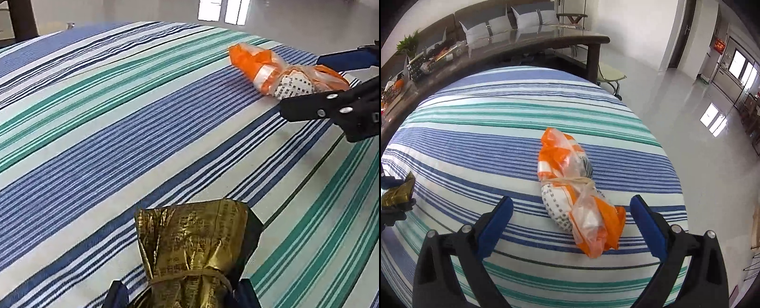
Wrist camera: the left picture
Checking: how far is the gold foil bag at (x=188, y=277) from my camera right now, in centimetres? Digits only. 10.0
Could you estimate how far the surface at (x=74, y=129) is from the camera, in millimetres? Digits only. 214
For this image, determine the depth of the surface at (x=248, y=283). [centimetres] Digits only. 10.4
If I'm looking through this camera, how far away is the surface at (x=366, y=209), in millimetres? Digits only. 187
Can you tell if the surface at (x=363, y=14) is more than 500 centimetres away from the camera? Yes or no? no
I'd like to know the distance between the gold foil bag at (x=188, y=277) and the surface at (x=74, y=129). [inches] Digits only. 6.0
